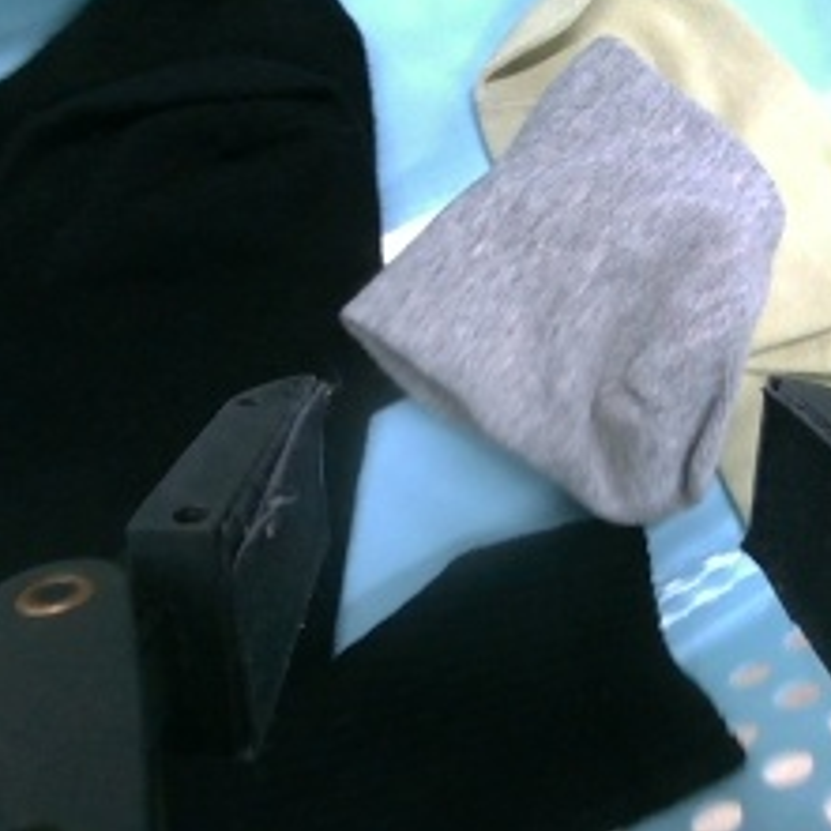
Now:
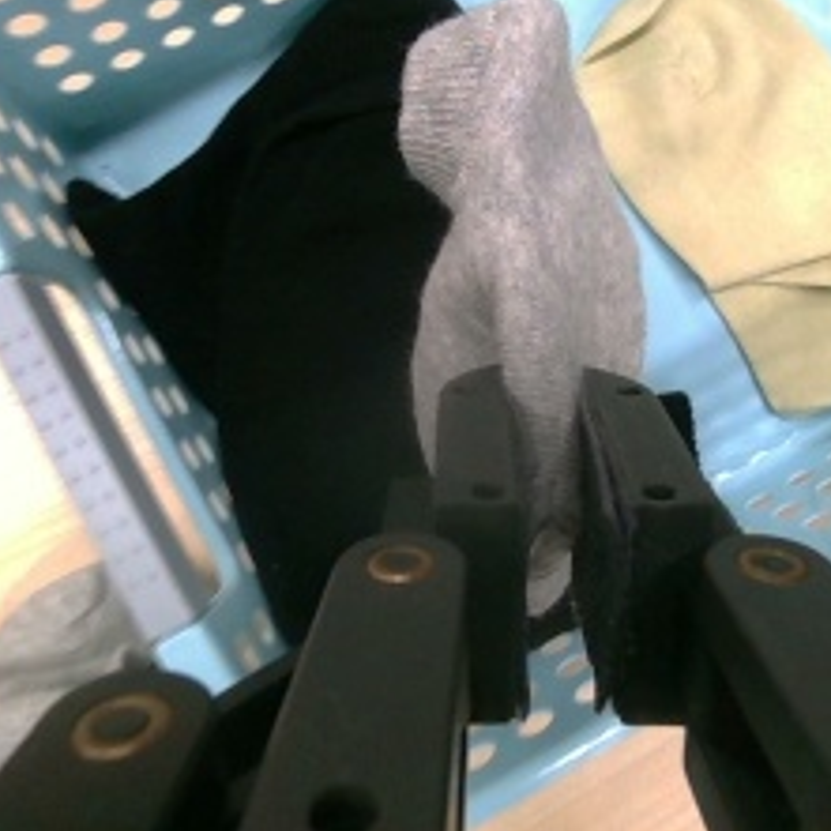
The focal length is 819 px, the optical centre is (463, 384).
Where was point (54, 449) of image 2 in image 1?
out of view
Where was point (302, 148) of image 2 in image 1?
[79, 152]
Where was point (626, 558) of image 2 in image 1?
on the gripper
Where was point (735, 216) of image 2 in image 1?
hidden
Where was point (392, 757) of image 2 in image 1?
on the gripper
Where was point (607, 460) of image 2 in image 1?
on the gripper
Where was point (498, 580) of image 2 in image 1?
on the gripper
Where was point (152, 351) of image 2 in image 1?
out of view
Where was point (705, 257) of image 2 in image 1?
hidden
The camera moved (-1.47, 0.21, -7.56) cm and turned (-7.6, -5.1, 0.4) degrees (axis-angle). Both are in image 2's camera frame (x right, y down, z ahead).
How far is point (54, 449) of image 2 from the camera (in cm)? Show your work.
Match in image 1: out of view, so can't triangulate
Depth by eye ≈ 16.0 cm
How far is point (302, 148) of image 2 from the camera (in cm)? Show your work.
Match in image 1: (79, 152)
Lens distortion: small
With the camera's turn undone = (79, 152) rotated by (7.6, 5.1, -0.4) degrees = (147, 43)
Parallax in x = 147 - 302 = -155 px
Pixels from centre = 147 - 463 = -316 px
Depth = (focal length × move right - pixels from centre × move ahead) / parallax = (819 × (-1.47) - (-316) × (-7.56)) / (-155) = (-1203.93 - 2388.96) / (-155) = -3592.89 / (-155) = 23.2 cm
